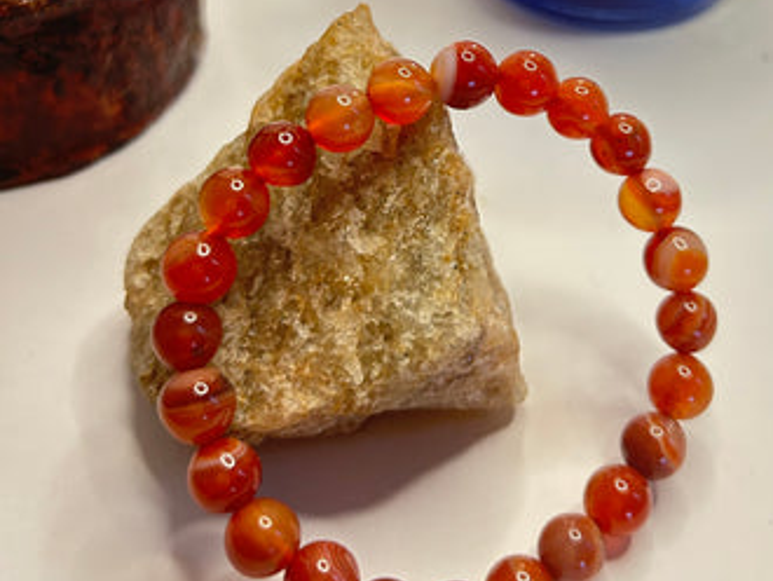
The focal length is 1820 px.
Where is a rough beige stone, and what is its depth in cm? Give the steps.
Position in the image: (350, 272)
Edge pixels: (340, 19), (354, 427)
Span in the image = sqrt((354 - 340)^2 + (427 - 19)^2) = 408 px
Real span: about 4.9 cm
Distance from the camera = focal length * real span / span in the image = 1820 * 4.9 / 408 = 21.9 cm
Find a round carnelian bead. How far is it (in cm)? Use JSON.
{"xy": [261, 537], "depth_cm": 20.7}
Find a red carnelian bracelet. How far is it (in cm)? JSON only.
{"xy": [214, 397], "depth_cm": 21.1}
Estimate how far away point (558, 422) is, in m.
0.230
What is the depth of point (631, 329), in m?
0.242
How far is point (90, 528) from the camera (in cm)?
21.7
